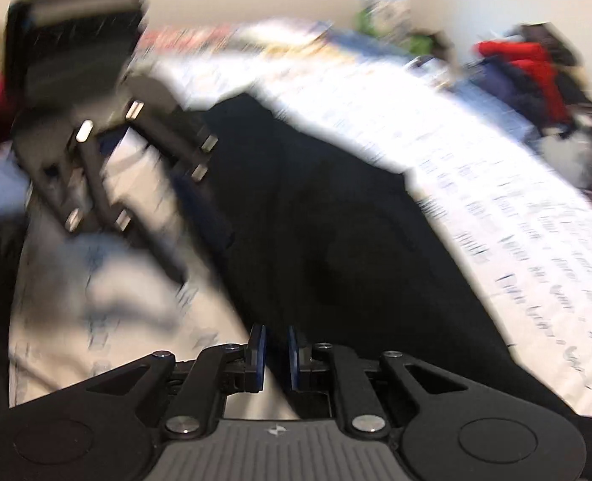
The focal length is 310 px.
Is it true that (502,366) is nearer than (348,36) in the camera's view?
Yes

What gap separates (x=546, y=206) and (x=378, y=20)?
2.185 metres

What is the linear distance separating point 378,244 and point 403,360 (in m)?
0.154

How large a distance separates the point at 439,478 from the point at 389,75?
0.851m

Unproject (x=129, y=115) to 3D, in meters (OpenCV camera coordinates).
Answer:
(-0.088, -0.069, 0.145)

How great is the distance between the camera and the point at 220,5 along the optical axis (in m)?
1.643

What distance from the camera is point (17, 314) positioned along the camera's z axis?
0.165 m

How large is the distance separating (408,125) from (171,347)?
478 mm

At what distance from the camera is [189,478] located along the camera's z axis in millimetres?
40

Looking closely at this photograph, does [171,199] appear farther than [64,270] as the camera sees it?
Yes

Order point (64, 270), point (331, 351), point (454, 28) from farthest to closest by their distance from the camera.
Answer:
point (454, 28) > point (64, 270) > point (331, 351)

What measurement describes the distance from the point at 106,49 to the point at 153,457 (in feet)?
0.520

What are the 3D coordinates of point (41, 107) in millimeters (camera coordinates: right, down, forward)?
(-122, -68, 107)

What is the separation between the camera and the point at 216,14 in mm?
1671

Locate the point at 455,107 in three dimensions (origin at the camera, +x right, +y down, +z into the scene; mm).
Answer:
(392, -328, 655)

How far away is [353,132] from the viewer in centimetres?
42.4

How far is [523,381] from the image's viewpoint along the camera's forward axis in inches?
6.12

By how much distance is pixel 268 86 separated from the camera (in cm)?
51.5

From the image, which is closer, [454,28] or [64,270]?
[64,270]

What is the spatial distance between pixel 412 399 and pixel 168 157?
0.157m

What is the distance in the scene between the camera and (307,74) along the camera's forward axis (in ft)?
1.946

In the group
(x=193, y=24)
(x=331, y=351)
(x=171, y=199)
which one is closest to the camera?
(x=331, y=351)

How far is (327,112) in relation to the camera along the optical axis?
465 mm
